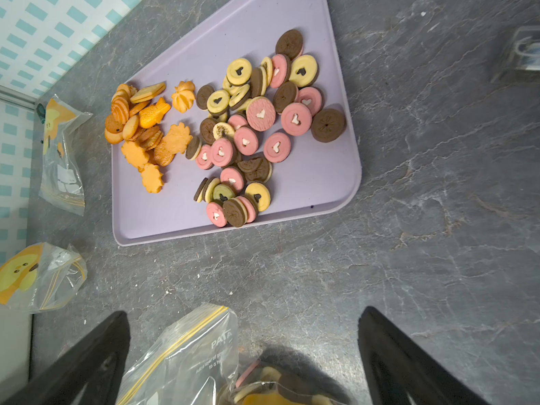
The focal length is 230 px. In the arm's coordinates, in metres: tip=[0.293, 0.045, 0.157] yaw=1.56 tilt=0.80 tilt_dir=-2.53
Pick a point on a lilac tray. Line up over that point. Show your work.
Lilac tray: at (312, 184)
Going straight down, the gripper lands at: (322, 278)
Offset right in the image ≈ -0.004 m
Offset up in the image ≈ 0.086 m
Image right, in the arm's axes = (cos(yaw), sin(yaw)) = (cos(1.56), sin(1.56)) = (0.011, 1.000)
Image up, in the arm's axes = (-sin(yaw), cos(yaw)) = (-1.000, 0.011)
Move = offset right * image right + offset up * image up = -0.004 * (0.011, 1.000) + 0.086 * (-1.000, 0.011) = (-0.086, -0.003) m
New position = tip + move = (0.293, 0.045) + (-0.086, -0.003) = (0.207, 0.042) m
Length of the move = sqrt((-0.086)^2 + (-0.003)^2) = 0.086 m
Lined up to begin with (within 0.02 m)? 0.086 >= 0.02, so no
